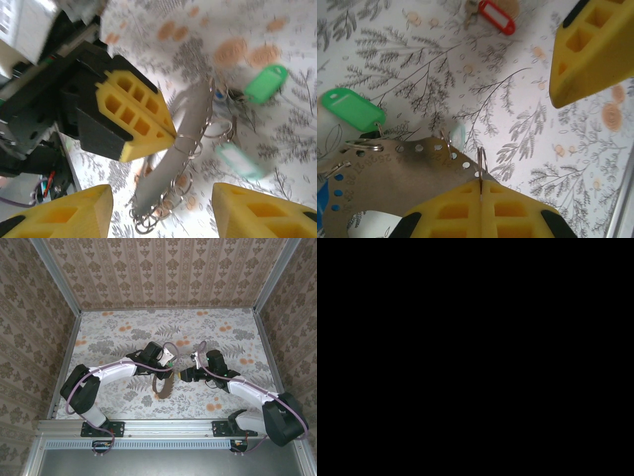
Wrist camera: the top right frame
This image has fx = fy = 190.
how far is the red-tagged key at pixel column 496, row 18 from the green-tagged key at pixel column 352, row 109 in real life
Answer in millimetres.
167 mm
Which of these is closer to the viewer: the green-tagged key at pixel column 352, row 109 or the red-tagged key at pixel column 496, row 18?
The green-tagged key
Depth of the metal plate at pixel column 401, row 171 from the viewer in millimetres?
113 mm
Next: the spot at column 336, row 153 or the spot at column 464, row 43, which is closer to the camera?
The spot at column 336, row 153
i need the depth for the spot at column 525, row 170
Answer in millimetres.
196 mm
I need to know if the spot at column 401, row 120 is closer than 340 mm to the camera. True or false?
True
In three-dimensional space, how far apart are the metal plate at pixel column 401, row 171 and the spot at column 336, row 153 in millimetres?
64 mm
I'd like the distance from the camera to the spot at column 460, row 20. Answer in millimetres.
196 mm
